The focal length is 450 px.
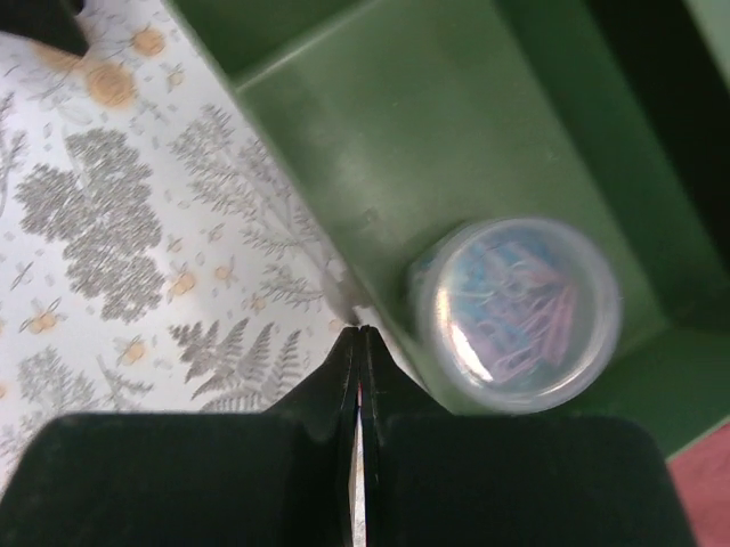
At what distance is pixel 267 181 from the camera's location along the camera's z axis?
31.6 centimetres

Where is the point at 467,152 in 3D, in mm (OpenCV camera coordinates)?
(41, -51, 180)

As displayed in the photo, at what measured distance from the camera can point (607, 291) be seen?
13.9cm

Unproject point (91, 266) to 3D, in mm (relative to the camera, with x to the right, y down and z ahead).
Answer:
(-187, -9, 303)

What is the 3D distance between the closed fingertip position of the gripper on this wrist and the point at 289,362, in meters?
0.186

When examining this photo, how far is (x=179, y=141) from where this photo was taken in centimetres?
30.8

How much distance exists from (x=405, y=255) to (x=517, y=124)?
70mm

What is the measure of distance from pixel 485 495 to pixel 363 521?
0.042 m

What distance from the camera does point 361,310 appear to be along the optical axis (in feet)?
1.074

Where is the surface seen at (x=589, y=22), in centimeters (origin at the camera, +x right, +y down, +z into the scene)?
(8.9, -10.2, 17.6)

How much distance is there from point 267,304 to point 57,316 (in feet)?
0.463

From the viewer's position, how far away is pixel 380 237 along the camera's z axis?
18.0 centimetres

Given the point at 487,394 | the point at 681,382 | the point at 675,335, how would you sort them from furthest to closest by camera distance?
the point at 675,335
the point at 681,382
the point at 487,394

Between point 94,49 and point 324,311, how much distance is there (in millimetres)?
237

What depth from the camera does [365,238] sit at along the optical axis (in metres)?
0.180

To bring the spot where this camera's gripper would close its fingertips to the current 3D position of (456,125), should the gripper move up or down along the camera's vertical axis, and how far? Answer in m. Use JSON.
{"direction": "up", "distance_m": 0.080}

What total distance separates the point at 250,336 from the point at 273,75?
0.641 ft

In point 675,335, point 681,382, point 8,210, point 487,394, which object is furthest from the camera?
point 8,210

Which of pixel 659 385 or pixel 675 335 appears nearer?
pixel 659 385

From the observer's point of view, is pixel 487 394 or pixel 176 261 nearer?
pixel 487 394

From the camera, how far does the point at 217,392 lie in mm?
317

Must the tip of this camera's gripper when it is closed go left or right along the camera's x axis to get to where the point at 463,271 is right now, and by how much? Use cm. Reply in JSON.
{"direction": "right", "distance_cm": 3.2}

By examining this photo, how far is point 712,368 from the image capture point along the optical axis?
0.515 feet

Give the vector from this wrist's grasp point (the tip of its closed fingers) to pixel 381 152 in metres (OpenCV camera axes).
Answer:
(0.008, -0.069, 0.028)

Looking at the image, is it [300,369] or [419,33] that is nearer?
[419,33]

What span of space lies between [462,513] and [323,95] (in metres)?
0.169

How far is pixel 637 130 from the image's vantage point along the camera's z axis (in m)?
0.182
